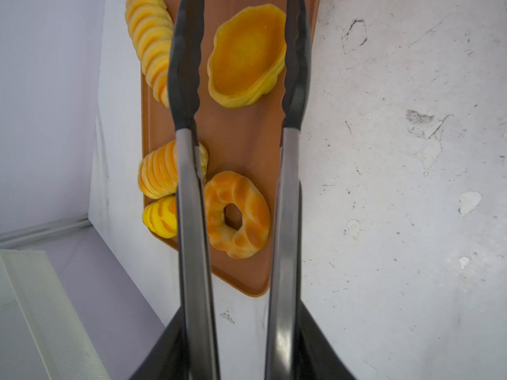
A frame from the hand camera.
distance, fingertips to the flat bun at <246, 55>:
20.3 centimetres.
